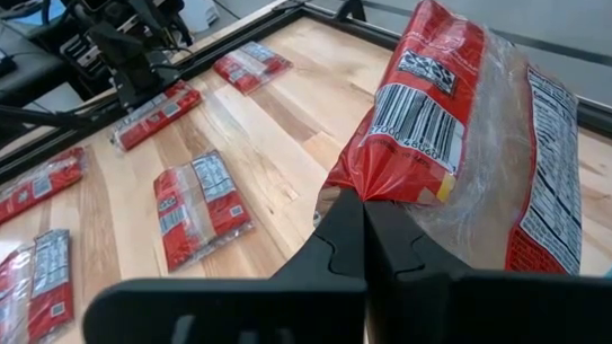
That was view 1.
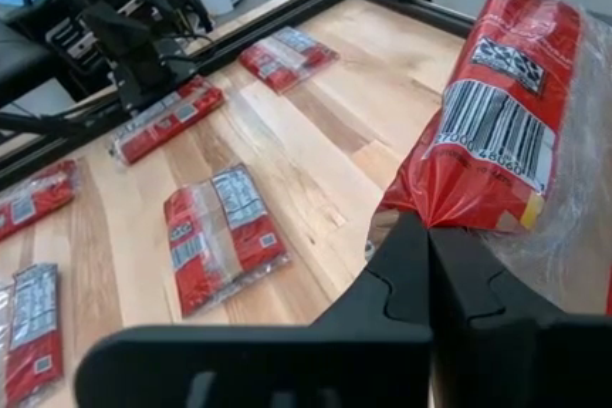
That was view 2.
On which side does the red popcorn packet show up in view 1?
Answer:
left
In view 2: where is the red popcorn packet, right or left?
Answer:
left
